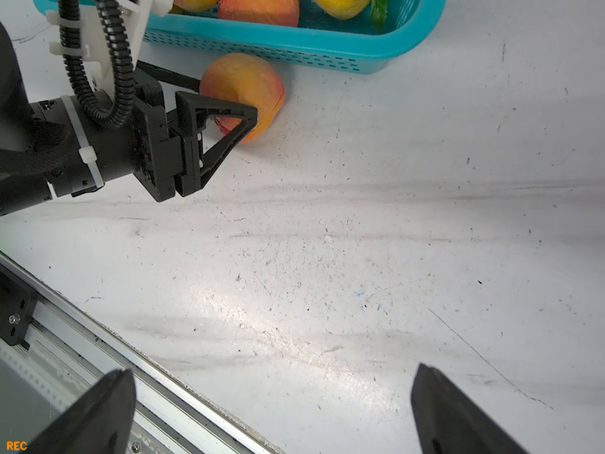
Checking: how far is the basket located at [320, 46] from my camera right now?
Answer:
20.1 cm
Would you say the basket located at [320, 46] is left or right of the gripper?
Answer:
right
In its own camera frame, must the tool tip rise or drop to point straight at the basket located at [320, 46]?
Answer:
up
